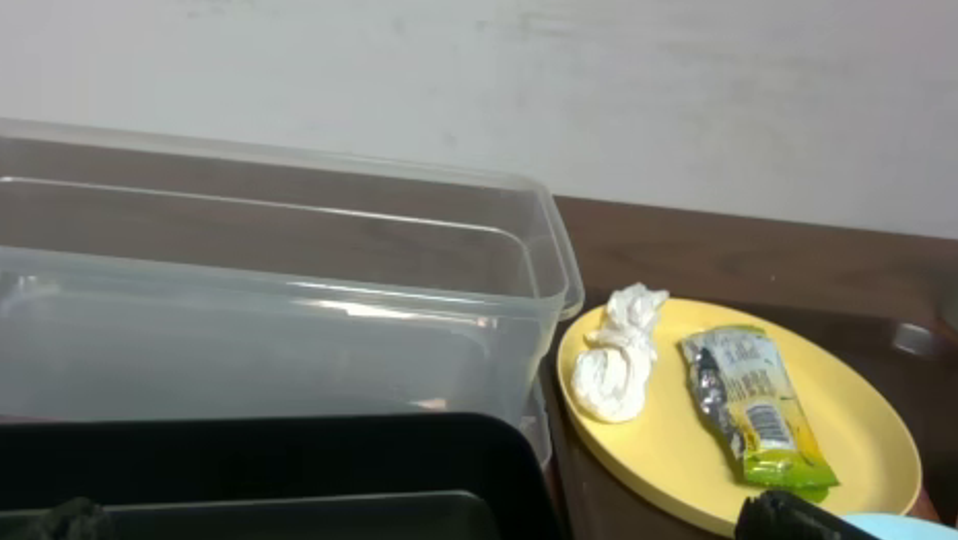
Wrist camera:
### If the gripper stays put, must the white tissue move to the right to align with it?
A: Yes
B: No
B: No

### The white tissue won't move. To reach it, does the plate at (x=658, y=450) go up or down in the image?
A: down
B: up
B: up

### Which way do we move the plate at (x=658, y=450) to line it up with the gripper, right or left in the photo?
A: right
B: left
B: left

